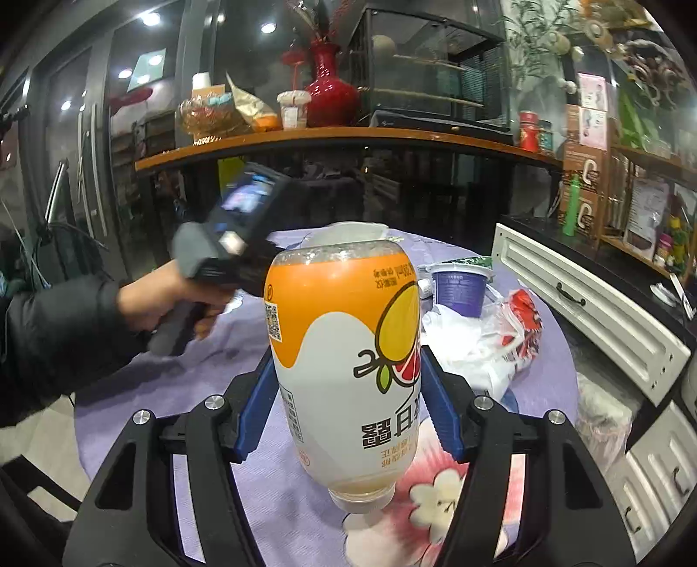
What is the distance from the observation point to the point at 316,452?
93mm

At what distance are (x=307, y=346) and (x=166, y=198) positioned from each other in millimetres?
1135

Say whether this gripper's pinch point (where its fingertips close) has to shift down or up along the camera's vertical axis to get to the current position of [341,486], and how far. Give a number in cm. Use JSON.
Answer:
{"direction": "down", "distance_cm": 5.4}

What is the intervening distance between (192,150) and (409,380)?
789 mm

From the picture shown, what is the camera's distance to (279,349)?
0.306 ft

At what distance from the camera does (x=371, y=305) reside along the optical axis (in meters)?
0.085

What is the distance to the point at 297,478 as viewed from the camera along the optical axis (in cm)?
16.3

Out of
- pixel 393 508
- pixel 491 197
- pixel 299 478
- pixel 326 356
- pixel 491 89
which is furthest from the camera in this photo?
pixel 491 197

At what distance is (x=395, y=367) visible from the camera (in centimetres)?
8.9

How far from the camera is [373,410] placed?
0.287ft

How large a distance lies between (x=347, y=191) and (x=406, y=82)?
103.3cm

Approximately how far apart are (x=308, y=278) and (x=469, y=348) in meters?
0.224

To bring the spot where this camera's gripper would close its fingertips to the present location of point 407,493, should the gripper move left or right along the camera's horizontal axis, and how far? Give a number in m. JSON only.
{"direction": "right", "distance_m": 0.042}

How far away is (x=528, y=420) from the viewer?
68 millimetres

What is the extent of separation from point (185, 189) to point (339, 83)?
0.761 m

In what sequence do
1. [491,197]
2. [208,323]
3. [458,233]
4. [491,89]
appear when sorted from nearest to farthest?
[208,323], [491,89], [491,197], [458,233]

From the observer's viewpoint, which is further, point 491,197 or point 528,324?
point 491,197

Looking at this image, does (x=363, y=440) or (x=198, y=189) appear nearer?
(x=363, y=440)

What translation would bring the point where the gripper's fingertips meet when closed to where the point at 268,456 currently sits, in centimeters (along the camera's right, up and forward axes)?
(-6.7, -10.6, 5.0)

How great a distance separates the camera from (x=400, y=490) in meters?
0.153

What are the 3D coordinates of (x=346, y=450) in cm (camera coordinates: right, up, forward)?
(-0.1, -6.5, 8.9)

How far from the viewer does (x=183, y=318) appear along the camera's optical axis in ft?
0.724

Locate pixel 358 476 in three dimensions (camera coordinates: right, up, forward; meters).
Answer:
(0.004, -0.082, 0.091)

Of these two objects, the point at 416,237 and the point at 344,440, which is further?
the point at 416,237

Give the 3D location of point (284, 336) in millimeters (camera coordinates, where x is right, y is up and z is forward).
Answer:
(-23, -19, 90)

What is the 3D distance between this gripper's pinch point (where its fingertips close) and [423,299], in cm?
28.6
